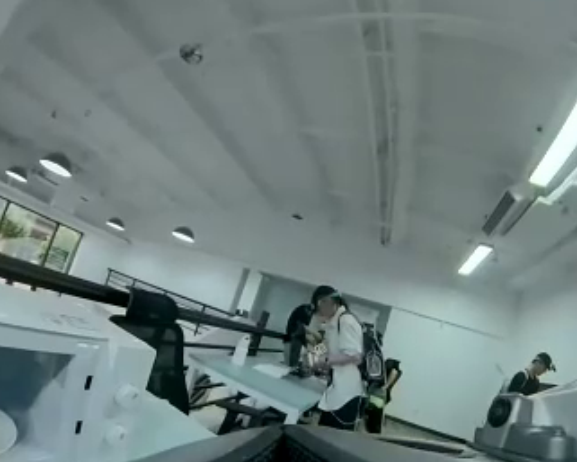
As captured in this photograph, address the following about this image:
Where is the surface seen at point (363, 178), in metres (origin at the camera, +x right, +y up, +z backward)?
(1.122, 0.801, -4.108)

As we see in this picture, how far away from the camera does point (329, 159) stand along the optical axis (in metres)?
4.00

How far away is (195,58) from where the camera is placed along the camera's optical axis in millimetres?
2174

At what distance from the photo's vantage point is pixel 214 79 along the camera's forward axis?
319.9 cm

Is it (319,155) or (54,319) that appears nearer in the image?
(54,319)

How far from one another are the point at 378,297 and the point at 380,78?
391.7 centimetres

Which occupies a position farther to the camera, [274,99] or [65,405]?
[274,99]

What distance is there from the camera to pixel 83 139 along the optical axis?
4.37 m

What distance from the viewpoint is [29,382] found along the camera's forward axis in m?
0.32

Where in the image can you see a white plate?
[9,432]

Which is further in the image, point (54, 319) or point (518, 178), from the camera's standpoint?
point (518, 178)

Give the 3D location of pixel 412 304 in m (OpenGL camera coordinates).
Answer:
(2.455, -1.361, -4.947)

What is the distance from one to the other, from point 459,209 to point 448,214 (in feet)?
0.78

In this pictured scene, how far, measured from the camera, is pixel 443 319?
15.466ft

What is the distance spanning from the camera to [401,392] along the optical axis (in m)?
4.32

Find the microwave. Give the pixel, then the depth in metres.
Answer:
(101,365), 0.329 metres

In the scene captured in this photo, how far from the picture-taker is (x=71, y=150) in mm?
4491

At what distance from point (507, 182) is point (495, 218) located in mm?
643

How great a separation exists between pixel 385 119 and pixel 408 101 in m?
0.37
